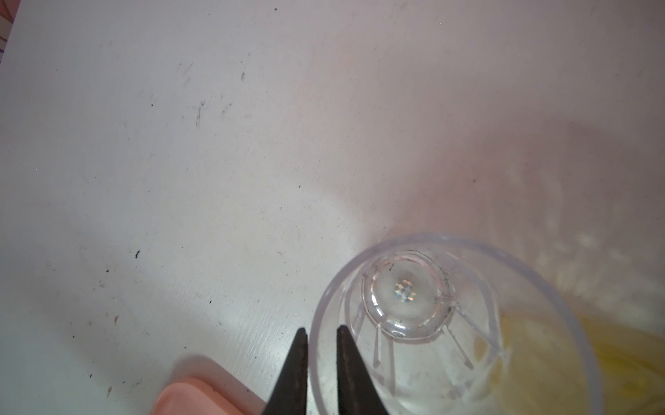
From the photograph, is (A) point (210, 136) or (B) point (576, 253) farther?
(A) point (210, 136)

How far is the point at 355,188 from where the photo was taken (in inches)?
6.83

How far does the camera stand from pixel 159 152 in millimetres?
222

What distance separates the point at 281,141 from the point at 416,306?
0.152m

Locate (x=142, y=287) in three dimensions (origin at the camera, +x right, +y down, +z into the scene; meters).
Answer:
(-0.169, 0.071, 0.220)

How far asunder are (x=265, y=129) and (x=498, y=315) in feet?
0.670

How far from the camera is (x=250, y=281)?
192 mm

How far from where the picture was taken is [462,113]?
157mm

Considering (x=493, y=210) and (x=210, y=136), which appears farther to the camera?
(x=210, y=136)

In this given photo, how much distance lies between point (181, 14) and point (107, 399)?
0.354 metres

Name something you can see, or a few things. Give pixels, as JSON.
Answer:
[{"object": "clear glass", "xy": [449, 323]}]

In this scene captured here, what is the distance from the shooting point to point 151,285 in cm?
21.7

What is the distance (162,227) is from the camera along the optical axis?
0.712ft

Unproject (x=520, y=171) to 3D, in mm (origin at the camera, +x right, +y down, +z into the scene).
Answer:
(126, -21, 147)

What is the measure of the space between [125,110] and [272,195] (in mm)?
184

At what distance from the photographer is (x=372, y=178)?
0.560 feet

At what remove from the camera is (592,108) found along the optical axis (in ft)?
0.458
